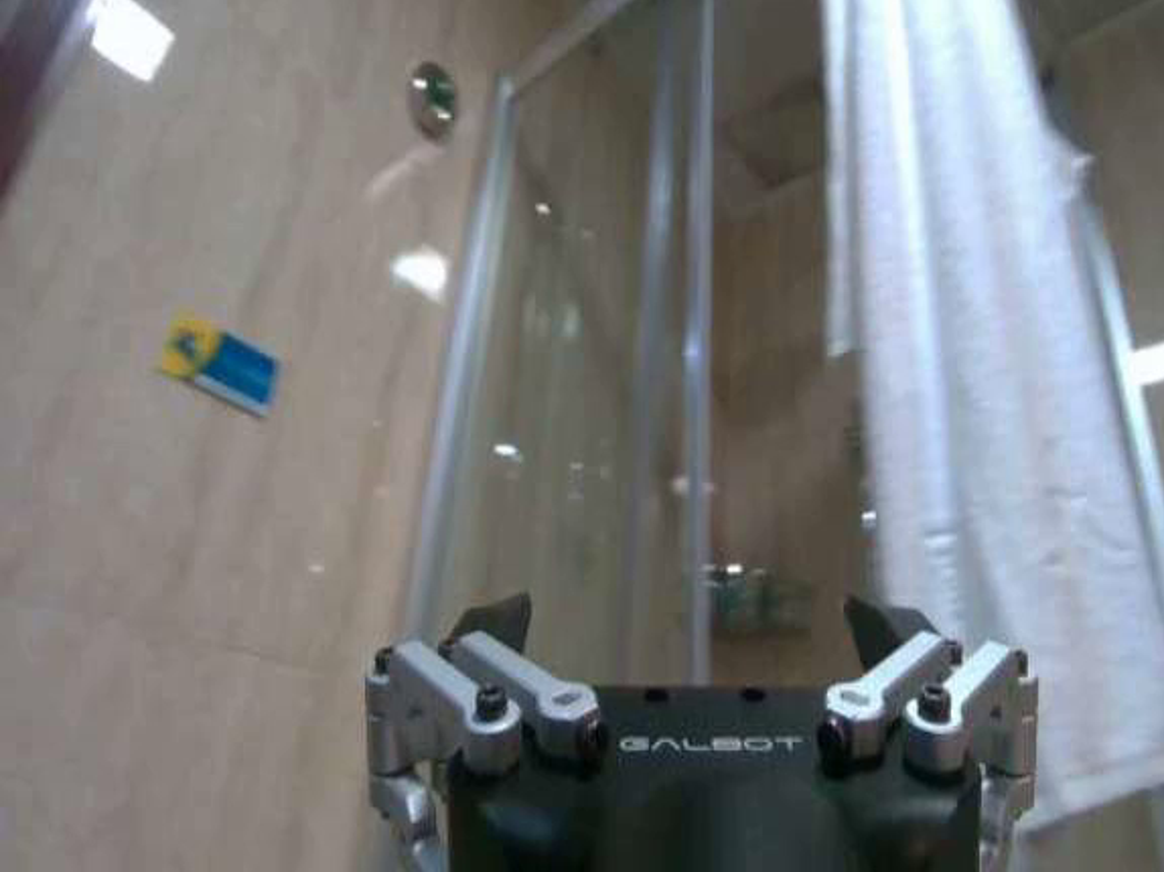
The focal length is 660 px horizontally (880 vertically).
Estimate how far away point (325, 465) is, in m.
0.850
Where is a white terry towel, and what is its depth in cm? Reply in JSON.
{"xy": [1010, 536], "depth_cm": 50.9}
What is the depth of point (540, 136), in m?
1.197
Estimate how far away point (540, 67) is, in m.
1.170
